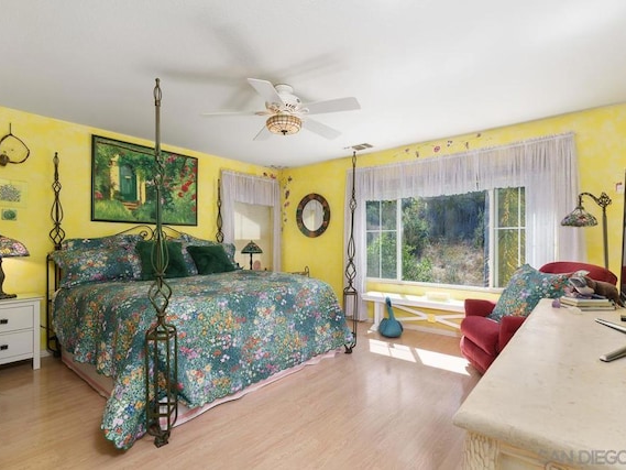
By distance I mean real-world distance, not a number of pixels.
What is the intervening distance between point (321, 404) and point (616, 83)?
11.3ft

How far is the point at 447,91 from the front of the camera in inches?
107

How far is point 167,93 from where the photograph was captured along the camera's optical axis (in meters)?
2.84

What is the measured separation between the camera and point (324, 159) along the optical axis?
505 centimetres

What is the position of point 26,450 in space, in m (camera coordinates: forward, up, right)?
(1.88, -1.21, -1.60)

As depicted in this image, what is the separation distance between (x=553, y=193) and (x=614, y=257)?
791 mm

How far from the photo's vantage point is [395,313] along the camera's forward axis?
14.3 feet

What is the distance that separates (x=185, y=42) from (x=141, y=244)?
2269 mm

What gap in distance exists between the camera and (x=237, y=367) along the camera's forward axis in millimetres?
2404

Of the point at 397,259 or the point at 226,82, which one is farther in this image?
the point at 397,259

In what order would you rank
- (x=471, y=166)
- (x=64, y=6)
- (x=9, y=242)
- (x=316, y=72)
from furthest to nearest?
(x=471, y=166)
(x=9, y=242)
(x=316, y=72)
(x=64, y=6)

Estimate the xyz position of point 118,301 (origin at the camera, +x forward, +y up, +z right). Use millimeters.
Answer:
(2325, -465, -1365)

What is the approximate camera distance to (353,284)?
15.3 ft

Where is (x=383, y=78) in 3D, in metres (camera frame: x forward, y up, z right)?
(2.52, 1.23, 0.56)

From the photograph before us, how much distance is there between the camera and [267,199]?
555 cm

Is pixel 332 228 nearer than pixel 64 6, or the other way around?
pixel 64 6

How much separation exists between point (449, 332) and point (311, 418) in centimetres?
248

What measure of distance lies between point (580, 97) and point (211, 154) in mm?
4399

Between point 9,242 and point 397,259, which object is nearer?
point 9,242

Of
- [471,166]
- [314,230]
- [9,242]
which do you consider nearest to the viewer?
[9,242]

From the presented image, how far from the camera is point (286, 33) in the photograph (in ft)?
6.61

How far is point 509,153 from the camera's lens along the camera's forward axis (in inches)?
137

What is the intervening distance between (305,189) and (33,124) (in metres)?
3.45
